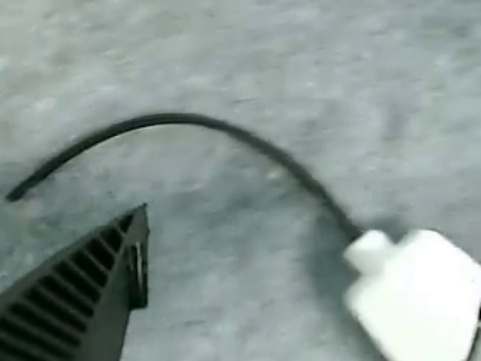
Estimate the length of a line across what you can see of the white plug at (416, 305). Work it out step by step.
Actual size ~ 3.3 cm
Opposite edges: (375, 344), (469, 256)
Apparent size = sqrt((469 - 375)**2 + (344 - 256)**2) = 129 px
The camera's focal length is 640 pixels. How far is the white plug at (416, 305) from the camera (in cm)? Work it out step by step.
Distance = focal length * actual size / apparent size = 640 * 3.3 / 129 = 16.4 cm
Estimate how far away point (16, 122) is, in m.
0.21
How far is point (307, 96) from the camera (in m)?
0.18
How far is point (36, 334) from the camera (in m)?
0.09
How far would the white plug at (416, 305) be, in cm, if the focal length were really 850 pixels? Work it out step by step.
Distance = focal length * actual size / apparent size = 850 * 3.3 / 129 = 21.7 cm
